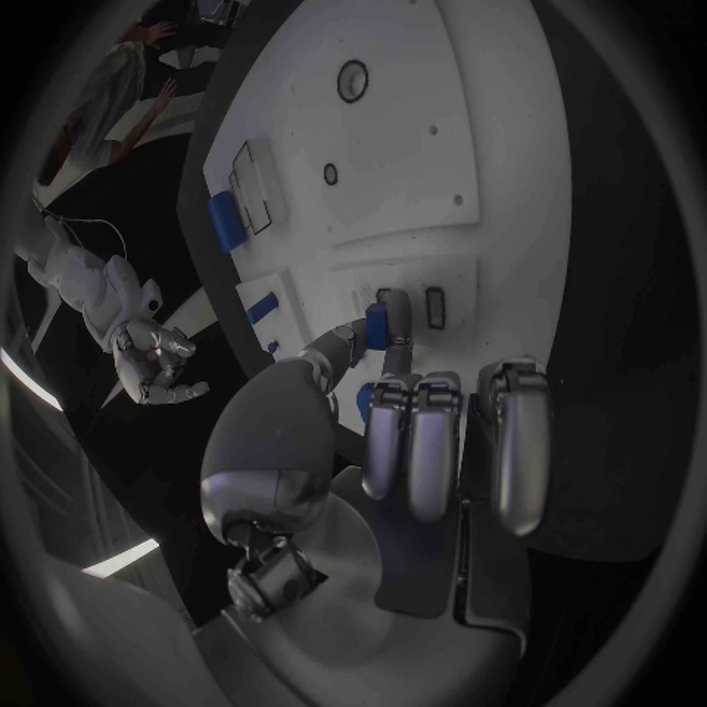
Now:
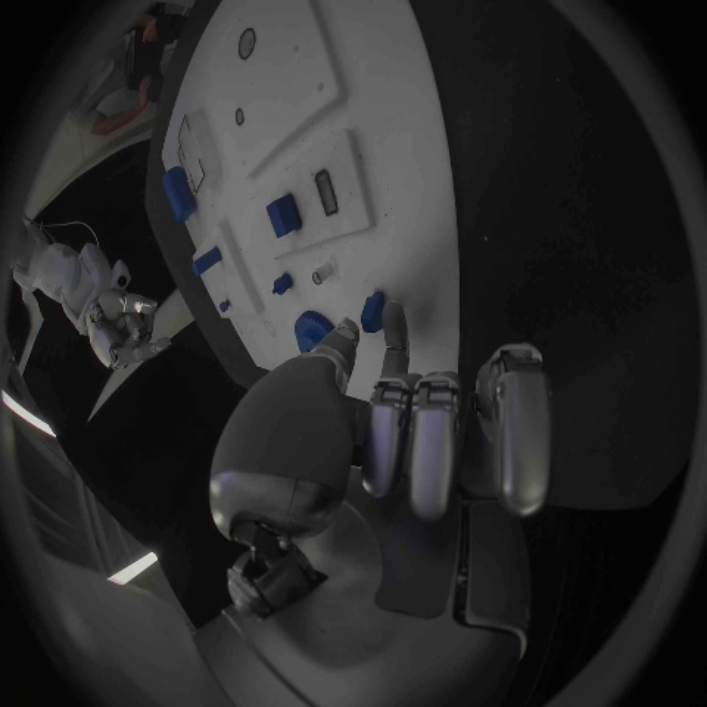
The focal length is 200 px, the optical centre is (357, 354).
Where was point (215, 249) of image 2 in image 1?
[271, 296]
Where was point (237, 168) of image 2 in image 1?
[313, 225]
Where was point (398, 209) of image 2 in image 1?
[498, 344]
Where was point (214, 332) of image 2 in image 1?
[246, 351]
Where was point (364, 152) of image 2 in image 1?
[482, 284]
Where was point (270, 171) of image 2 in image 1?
[361, 249]
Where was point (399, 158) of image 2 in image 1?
[514, 304]
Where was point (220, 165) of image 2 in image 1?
[288, 212]
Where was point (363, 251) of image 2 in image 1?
[453, 362]
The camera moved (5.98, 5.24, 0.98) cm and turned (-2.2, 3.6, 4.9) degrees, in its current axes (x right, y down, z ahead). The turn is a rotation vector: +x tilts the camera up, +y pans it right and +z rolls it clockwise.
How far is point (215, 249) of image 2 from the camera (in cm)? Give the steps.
Same point in image 1: (271, 296)
Lens distortion: too large to triangulate
Estimated depth ≈ 20.3 cm
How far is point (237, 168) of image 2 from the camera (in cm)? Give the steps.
Same point in image 1: (313, 225)
Lens distortion: too large to triangulate
Estimated depth ≈ 14.0 cm
